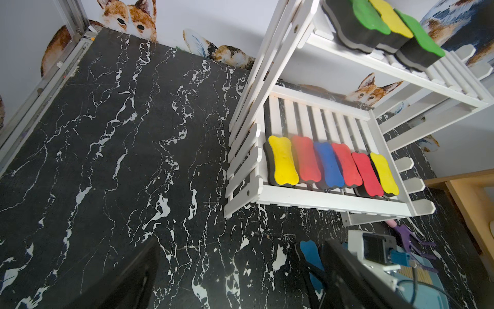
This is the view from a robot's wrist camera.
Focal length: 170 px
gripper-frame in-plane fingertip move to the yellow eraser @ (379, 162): Right 245 mm, down 67 mm
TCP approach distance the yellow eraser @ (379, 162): 201 mm
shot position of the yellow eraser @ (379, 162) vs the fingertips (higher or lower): Higher
